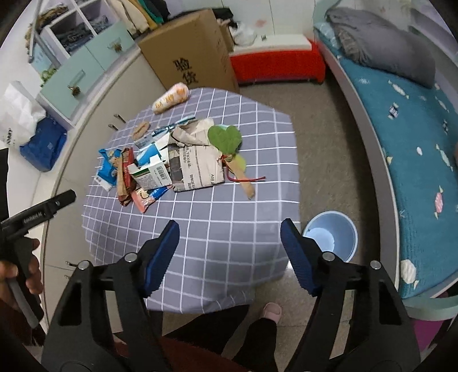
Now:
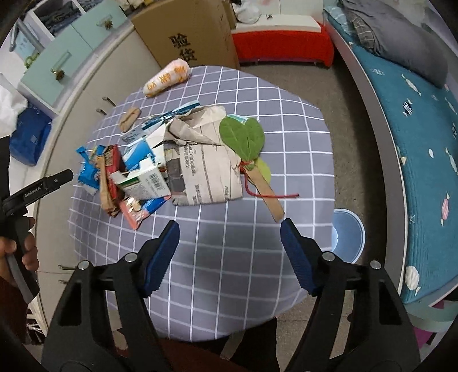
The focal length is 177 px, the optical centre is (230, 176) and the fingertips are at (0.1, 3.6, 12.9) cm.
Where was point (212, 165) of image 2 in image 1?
[203, 160]
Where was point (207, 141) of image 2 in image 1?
[199, 143]
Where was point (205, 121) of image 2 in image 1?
[198, 129]
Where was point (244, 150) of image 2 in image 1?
[224, 147]
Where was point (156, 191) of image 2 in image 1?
[161, 180]
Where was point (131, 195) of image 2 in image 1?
[142, 184]
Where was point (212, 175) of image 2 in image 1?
[202, 167]
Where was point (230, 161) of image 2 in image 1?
[215, 156]
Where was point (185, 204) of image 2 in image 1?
[183, 190]
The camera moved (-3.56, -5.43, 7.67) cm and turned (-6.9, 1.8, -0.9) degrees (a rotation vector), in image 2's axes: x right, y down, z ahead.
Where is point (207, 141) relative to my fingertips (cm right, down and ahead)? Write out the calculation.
Same point in image 1: (199, 143)
Lens distortion: small
Corrected for the turn = (199, 143) rotated by (6.9, -1.8, 0.9) degrees = (193, 119)
Disparity in y = 119 - 141 = -22 px
Pixels from centre = 119 - 176 = -57 px
Depth = (focal length * move down - pixels from centre * move ahead) / disparity = (177 * (-5.43) - (-57) * 7.67) / (-22) = (-961.11 - (-437.19)) / (-22) = -523.92 / (-22) = 23.8 cm
Right of the camera = (x - centre x) * depth / focal length = (207 - 230) * 23.8 / 177 = -3.1 cm
Down from the camera = (y - centre y) * depth / focal length = (141 - 176) * 23.8 / 177 = -4.7 cm
From the fingertips = (right, down, depth) - fingertips = (-3.1, -4.7, 23.8) - (0.1, 3.6, 12.9) = (-3.2, -8.3, 10.9) cm
Would closing now pinch that exact spot? no
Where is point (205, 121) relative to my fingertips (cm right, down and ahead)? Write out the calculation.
Same point in image 1: (198, 129)
Lens distortion: small
Corrected for the turn = (198, 129) rotated by (6.9, -1.8, 0.9) degrees = (192, 104)
Disparity in y = 104 - 121 = -17 px
Pixels from centre = 104 - 176 = -72 px
Depth = (focal length * move down - pixels from centre * move ahead) / disparity = (177 * (-5.43) - (-72) * 7.67) / (-17) = (-961.11 - (-552.24)) / (-17) = -408.87 / (-17) = 24.1 cm
Right of the camera ~ -3.6 cm
Down from the camera ~ -7.9 cm
From the fingertips = (right, down, depth) - fingertips = (-3.6, -7.9, 24.1) - (0.1, 3.6, 12.9) = (-3.7, -11.5, 11.2) cm
Would closing now pinch that exact spot? no
